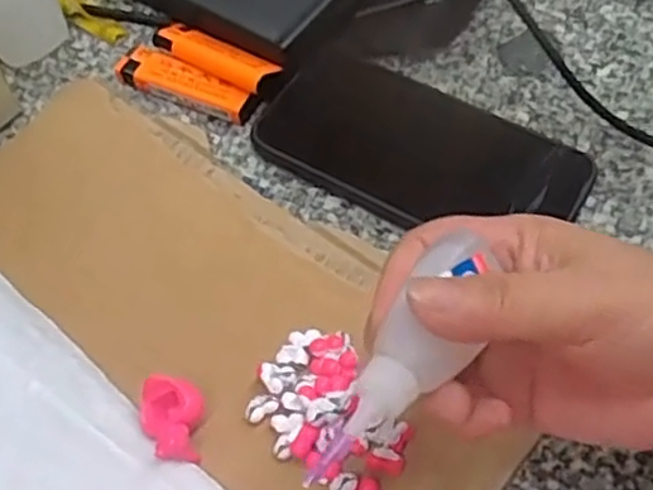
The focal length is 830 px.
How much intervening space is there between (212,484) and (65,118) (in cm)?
22.9

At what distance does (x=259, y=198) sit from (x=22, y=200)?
120mm

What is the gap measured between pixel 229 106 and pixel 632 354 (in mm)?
262

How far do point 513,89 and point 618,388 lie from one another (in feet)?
0.745

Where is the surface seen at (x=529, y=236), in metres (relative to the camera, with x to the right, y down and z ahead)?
(0.067, -0.003, 0.271)

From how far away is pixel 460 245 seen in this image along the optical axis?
0.265 metres

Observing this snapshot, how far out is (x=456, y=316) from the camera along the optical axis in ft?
0.779

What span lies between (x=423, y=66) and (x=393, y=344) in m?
0.253

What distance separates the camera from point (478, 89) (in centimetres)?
45.0

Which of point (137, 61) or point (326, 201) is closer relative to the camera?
point (326, 201)

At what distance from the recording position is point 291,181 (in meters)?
0.424

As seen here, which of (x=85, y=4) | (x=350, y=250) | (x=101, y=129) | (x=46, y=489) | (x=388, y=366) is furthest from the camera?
(x=85, y=4)

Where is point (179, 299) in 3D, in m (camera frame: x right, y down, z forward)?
(-0.066, 0.025, 0.378)

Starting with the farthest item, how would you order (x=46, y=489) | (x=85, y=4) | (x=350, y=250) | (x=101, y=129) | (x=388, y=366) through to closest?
(x=85, y=4)
(x=101, y=129)
(x=350, y=250)
(x=46, y=489)
(x=388, y=366)

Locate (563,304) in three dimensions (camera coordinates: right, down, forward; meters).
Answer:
(0.069, 0.017, 0.241)

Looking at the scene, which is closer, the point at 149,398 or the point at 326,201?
the point at 149,398

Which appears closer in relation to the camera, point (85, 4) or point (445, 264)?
point (445, 264)

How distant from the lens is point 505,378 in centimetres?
28.4

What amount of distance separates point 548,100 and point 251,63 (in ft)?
0.524

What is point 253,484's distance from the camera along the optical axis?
1.091ft

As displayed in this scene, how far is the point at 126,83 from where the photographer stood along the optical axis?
46.5 cm

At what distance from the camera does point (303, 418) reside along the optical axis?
334mm

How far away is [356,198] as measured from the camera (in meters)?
0.407
